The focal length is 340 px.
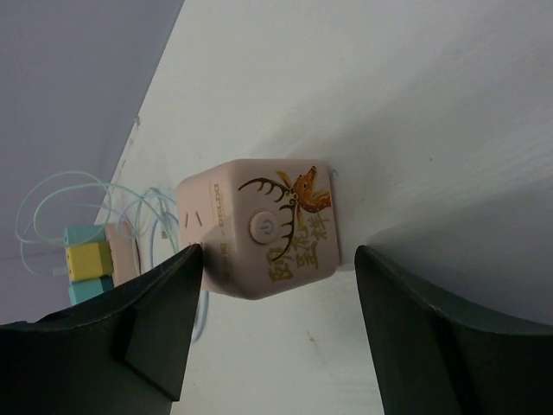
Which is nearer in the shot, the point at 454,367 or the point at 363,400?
the point at 454,367

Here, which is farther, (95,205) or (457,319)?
(95,205)

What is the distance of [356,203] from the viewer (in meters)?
0.153

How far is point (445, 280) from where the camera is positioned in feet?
0.409

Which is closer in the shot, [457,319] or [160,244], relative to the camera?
[457,319]

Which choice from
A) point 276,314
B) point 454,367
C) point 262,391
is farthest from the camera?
point 262,391

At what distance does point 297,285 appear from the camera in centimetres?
13.9

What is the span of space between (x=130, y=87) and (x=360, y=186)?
1.116 feet

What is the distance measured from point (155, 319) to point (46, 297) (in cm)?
93.4

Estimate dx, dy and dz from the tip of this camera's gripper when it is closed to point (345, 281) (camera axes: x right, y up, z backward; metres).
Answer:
(0.031, -0.015, -0.014)

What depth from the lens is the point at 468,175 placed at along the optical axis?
0.378 feet

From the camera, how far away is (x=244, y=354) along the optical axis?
24.5 cm

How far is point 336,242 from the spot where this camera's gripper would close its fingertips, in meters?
0.026

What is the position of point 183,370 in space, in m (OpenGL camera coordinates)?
(-0.035, -0.056, -0.120)

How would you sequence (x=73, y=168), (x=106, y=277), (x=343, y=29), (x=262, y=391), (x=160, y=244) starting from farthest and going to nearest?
(x=73, y=168) > (x=106, y=277) > (x=160, y=244) > (x=262, y=391) > (x=343, y=29)

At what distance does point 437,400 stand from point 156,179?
0.332 meters

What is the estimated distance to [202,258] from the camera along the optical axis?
145 mm

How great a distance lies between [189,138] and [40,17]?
0.526 feet

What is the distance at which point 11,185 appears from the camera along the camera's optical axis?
0.496 metres

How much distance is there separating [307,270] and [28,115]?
40.1cm

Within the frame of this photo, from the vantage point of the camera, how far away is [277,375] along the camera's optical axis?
215 millimetres

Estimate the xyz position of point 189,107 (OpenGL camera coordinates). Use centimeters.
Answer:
(-7.6, 8.6, -27.5)

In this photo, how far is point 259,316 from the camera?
0.225 metres

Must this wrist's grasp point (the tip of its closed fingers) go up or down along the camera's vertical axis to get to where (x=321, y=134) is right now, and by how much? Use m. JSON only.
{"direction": "up", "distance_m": 0.056}

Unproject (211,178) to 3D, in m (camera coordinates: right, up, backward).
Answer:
(-0.029, 0.014, -0.137)

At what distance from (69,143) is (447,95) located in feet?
1.565

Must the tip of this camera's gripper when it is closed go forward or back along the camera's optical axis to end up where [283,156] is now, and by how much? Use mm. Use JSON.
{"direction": "forward", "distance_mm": 40}
